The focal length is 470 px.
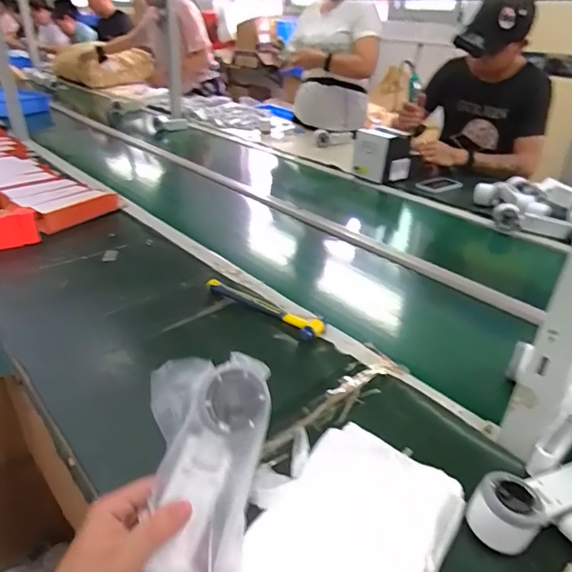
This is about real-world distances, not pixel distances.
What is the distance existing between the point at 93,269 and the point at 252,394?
67.8 centimetres

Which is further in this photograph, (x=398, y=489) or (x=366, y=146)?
(x=366, y=146)

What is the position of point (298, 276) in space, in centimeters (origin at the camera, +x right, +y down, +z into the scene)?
(6.1, -4.4, 234.1)

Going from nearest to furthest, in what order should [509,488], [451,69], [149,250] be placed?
1. [509,488]
2. [149,250]
3. [451,69]

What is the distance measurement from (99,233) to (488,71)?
1.28 m

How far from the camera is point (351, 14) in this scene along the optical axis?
1.80m

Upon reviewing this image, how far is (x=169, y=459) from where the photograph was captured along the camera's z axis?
1.198 feet

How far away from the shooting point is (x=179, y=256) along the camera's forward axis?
99.6 centimetres

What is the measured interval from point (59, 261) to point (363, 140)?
1.01m

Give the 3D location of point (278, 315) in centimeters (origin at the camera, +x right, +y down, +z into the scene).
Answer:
(-1.3, 5.2, 80.7)

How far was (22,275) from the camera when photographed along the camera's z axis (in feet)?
3.02

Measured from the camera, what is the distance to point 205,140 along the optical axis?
6.798ft

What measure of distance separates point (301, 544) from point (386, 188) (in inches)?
46.57

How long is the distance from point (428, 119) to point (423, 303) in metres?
0.80

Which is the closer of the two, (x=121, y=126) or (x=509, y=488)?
(x=509, y=488)

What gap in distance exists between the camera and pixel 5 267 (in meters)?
0.95

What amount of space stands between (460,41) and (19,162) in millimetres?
1325

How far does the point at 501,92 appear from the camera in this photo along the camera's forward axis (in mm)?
1644

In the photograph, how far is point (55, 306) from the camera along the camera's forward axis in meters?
0.83

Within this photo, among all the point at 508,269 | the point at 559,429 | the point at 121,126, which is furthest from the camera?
the point at 121,126

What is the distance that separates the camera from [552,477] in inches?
20.21

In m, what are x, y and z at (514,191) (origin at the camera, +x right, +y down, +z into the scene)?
(0.629, -0.259, 1.323)
